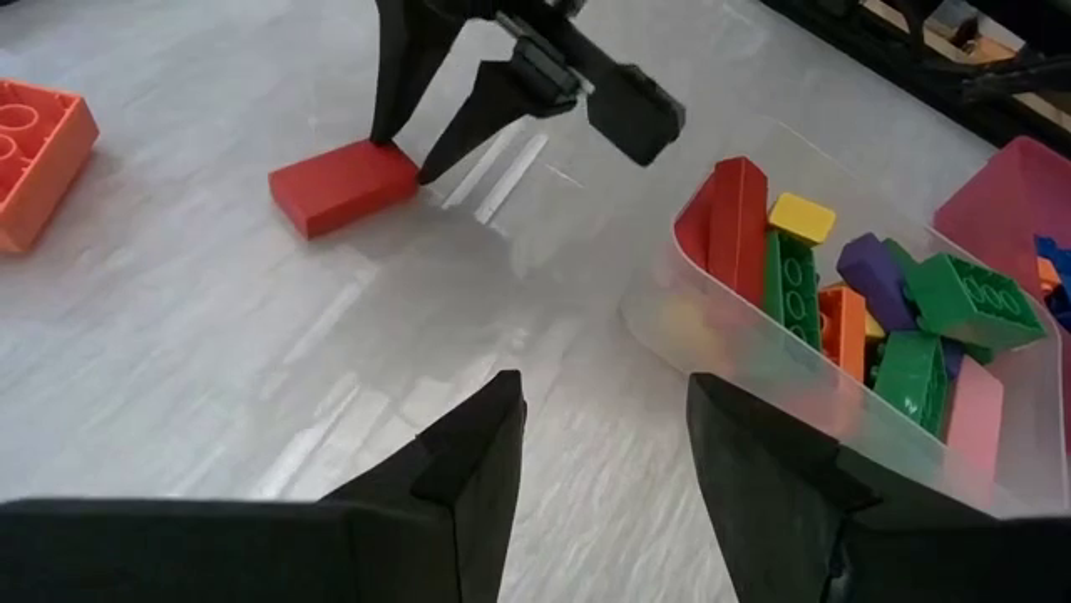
When adding a border on one side to centre the purple block @ (867, 268), which side gets the border, right or left?
A) left
B) right

B

Suppose a hand passes sideways just in front of the lens, blocking the green block @ (976, 310) earlier than the red block @ (347, 183). From which side, right or left, did it enter?
A) right
B) left

A

Between the claim that the red block @ (347, 183) is further left than the green block @ (976, 310) and the claim that the green block @ (976, 310) is further left than the red block @ (347, 183), which is mistaken, the second claim or the first claim?
A) the second claim
B) the first claim

A

Suppose the robot wants the purple block @ (867, 268) to leave its view as fast as possible. Should it rotate the camera left or right?
A) right
B) left

B

